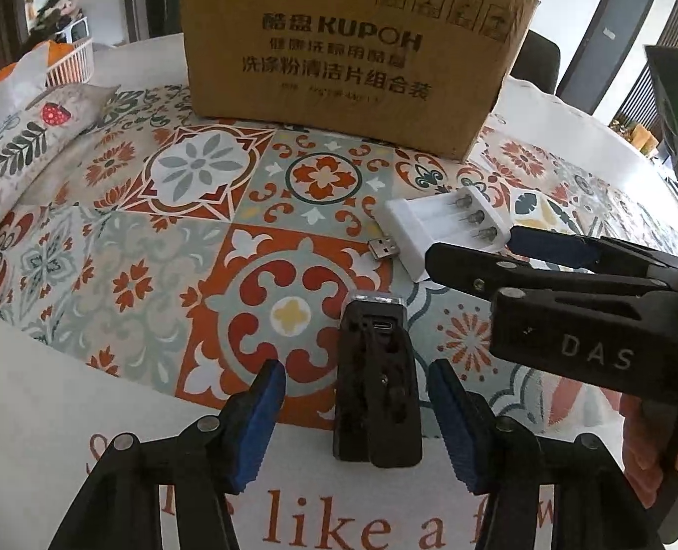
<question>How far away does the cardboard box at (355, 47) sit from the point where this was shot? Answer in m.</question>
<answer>About 0.159 meters.</answer>
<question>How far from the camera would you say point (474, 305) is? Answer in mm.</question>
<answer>About 157 millimeters.</answer>
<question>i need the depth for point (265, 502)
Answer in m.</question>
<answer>About 0.098 meters.</answer>
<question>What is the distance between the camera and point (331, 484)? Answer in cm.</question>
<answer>About 10.6 centimeters.</answer>
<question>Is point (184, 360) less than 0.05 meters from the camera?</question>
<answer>No.</answer>
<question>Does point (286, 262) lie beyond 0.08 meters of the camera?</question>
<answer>Yes.</answer>
